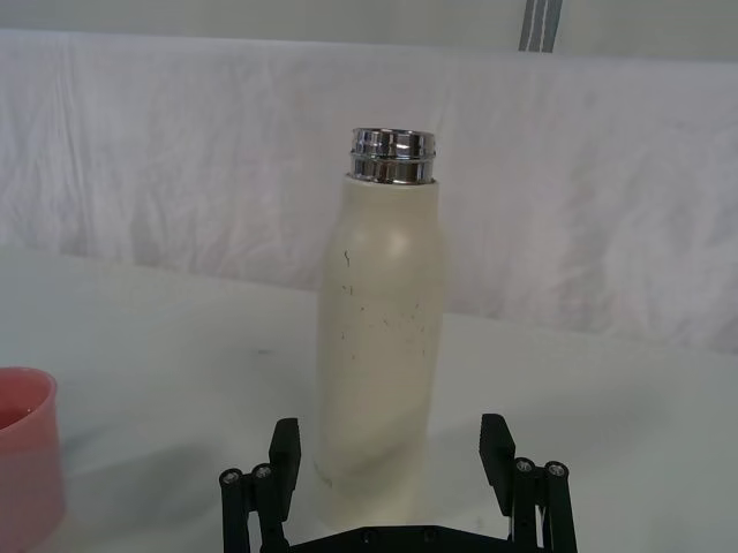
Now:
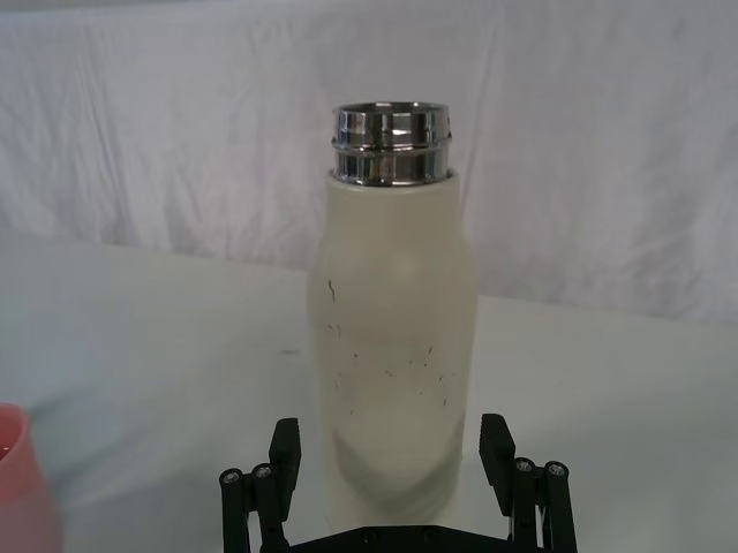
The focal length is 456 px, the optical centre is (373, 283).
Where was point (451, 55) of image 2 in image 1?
[411, 104]
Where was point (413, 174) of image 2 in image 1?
[409, 176]
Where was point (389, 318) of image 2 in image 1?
[388, 277]
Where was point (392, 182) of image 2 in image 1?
[394, 181]
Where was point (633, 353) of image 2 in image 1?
[558, 356]
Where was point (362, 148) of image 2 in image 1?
[373, 155]
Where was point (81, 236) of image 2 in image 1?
[37, 248]
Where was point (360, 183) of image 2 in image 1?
[371, 180]
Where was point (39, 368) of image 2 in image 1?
[15, 361]
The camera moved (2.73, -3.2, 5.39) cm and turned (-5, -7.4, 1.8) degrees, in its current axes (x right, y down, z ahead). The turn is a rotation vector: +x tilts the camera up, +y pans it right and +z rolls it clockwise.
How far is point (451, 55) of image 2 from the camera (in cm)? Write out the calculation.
Same point in image 1: (411, 104)
Lens distortion: small
Corrected for the turn = (411, 104) rotated by (5, 7.4, -1.8) degrees = (467, 50)
Parallax in x = 467 − 451 = 16 px
Pixels from centre = 467 − 373 = 94 px
Depth = (focal length × move right − pixels from centre × move ahead) ÷ parallax = (456 × 2.73 − 94 × 5.39) ÷ 16 = (1244.88 − 506.66) ÷ 16 = 738.22 ÷ 16 = 46.1 cm
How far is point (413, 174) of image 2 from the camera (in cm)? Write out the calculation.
Same point in image 1: (409, 176)
Lens distortion: small
Corrected for the turn = (409, 176) rotated by (5, 7.4, -1.8) degrees = (467, 128)
Parallax in x = 467 − 413 = 54 px
Pixels from centre = 467 − 373 = 94 px
Depth = (focal length × move right − pixels from centre × move ahead) ÷ parallax = (456 × 2.73 − 94 × 5.39) ÷ 54 = (1244.88 − 506.66) ÷ 54 = 738.22 ÷ 54 = 13.7 cm
